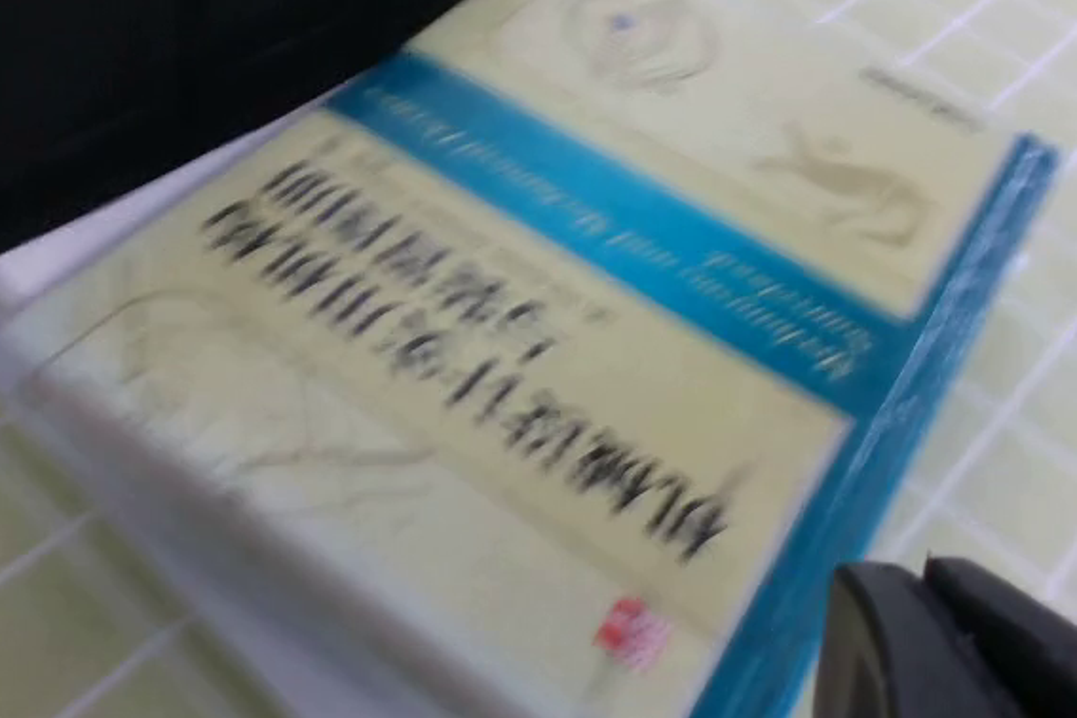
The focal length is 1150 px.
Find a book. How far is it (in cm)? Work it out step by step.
Position in the image: (559, 346)
Edges: (217, 179), (882, 506)
Span in pixels = √((882 − 217)² + (506 − 179)²) = 741 px
Physical span ≈ 18.9 cm
Distance from the camera = focal length × physical span ÷ span in pixels = 1150 × 18.9 ÷ 741 = 29.3 cm
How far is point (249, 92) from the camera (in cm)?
36.7
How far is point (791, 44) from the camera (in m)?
0.390
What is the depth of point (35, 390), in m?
0.282
